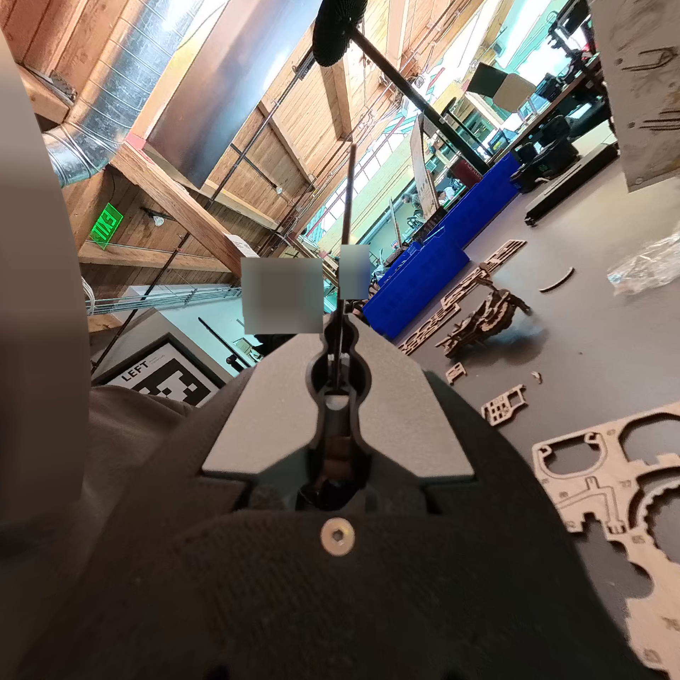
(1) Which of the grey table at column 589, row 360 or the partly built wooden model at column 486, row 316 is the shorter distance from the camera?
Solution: The grey table.
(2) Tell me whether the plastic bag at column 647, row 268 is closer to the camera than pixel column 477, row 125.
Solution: Yes.
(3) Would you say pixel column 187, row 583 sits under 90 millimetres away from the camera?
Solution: Yes.
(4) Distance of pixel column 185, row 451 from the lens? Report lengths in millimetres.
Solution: 68 millimetres.
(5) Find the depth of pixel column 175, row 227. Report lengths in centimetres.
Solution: 403.2 centimetres.
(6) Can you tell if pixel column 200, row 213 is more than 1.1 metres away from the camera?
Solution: Yes.
